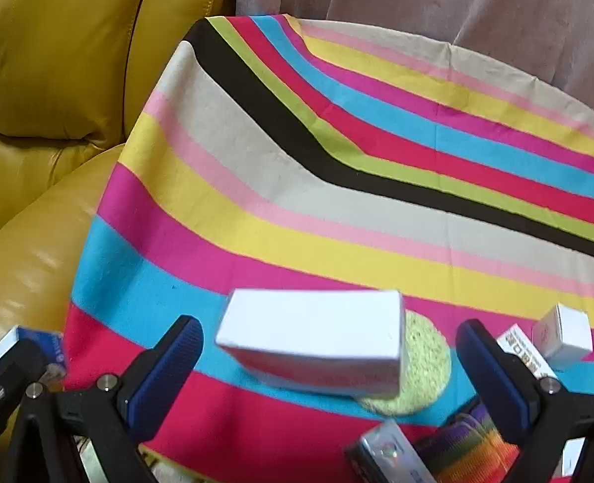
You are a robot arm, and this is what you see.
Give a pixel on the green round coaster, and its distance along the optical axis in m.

(425, 367), 0.176 m

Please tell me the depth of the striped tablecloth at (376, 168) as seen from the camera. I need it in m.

0.367 m

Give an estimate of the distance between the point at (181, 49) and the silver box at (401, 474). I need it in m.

0.359 m

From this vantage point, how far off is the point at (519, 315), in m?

0.219 m

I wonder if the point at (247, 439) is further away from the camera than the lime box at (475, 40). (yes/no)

can't see any lime box

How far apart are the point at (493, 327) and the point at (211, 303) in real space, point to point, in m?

0.231 m

